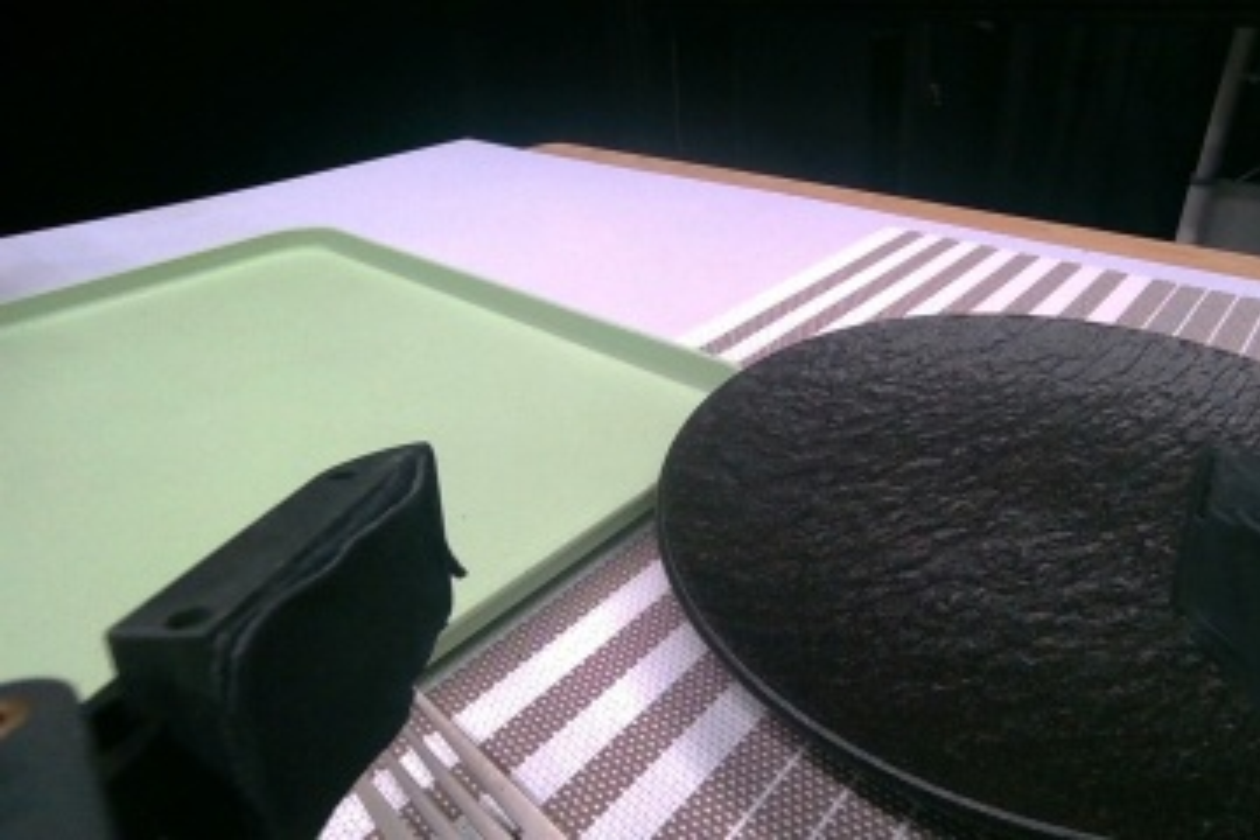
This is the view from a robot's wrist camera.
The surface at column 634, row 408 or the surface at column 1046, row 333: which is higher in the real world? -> The surface at column 1046, row 333.
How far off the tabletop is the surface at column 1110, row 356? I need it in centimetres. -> 2 centimetres.
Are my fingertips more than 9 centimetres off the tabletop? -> No.
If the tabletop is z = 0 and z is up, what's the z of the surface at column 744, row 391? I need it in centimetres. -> 2 centimetres.
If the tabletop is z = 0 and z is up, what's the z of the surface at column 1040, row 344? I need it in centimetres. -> 2 centimetres.
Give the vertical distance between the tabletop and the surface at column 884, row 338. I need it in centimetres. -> 2 centimetres.
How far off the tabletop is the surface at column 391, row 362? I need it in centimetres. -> 0 centimetres.
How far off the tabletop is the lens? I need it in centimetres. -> 13 centimetres.
